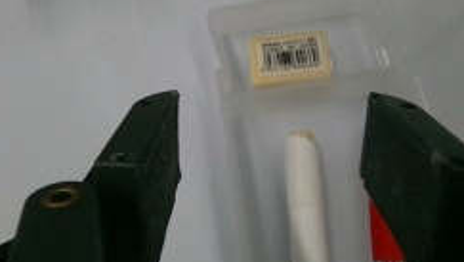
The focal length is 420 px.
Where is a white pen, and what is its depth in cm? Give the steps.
Pixel: (310, 226)
Endpoints: (292, 228), (326, 225)
Apparent span = sqrt((326 - 292)**2 + (228 - 225)**2) = 34 px
Real span ~ 1.2 cm
Distance = focal length * real span / apparent span = 420 * 1.2 / 34 = 14.8 cm
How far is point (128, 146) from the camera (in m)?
0.08
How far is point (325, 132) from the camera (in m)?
0.17
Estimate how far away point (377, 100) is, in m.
0.10
